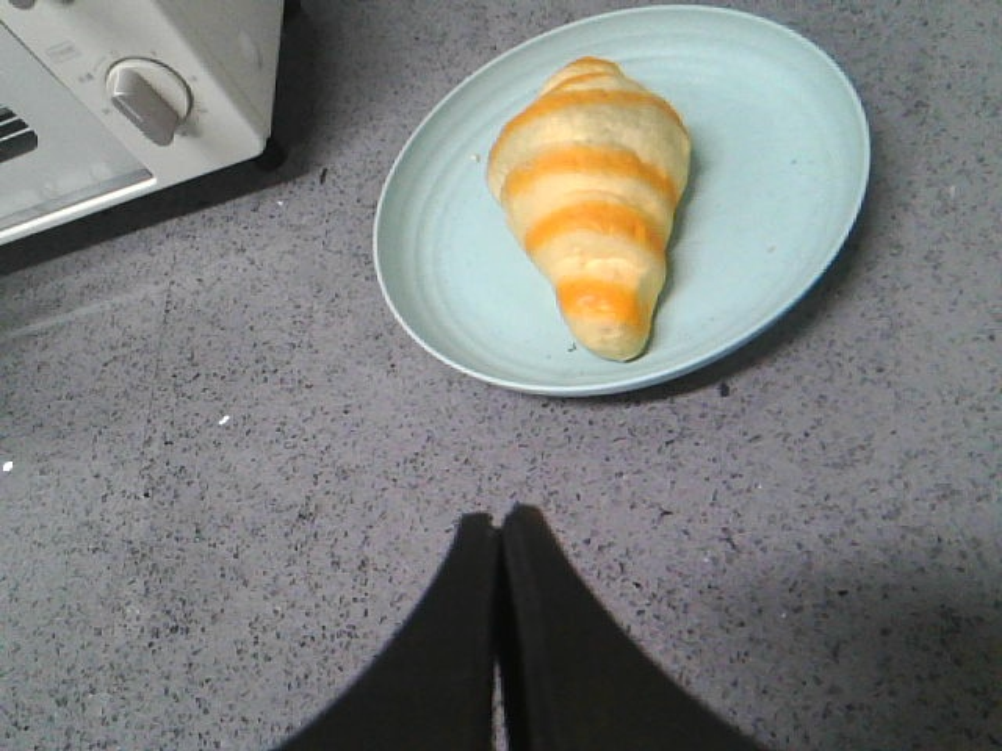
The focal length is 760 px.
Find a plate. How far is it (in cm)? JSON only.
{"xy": [771, 110], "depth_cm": 32.4}
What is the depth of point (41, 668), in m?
0.305
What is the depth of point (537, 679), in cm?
7.1
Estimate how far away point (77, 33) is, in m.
0.331
